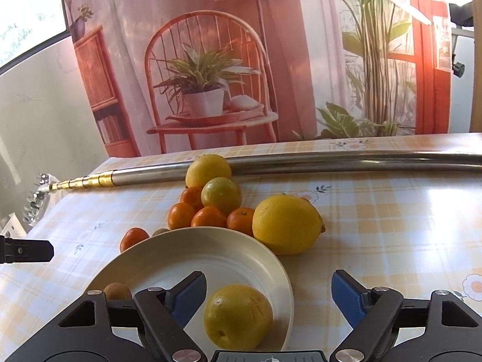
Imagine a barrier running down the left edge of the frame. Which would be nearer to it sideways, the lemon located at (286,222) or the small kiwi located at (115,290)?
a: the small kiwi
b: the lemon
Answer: a
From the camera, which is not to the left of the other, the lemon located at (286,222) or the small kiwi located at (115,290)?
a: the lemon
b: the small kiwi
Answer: a
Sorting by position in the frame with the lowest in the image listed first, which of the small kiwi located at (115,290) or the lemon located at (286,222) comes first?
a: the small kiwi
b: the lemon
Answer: a
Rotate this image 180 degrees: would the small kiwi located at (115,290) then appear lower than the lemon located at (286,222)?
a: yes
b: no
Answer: b
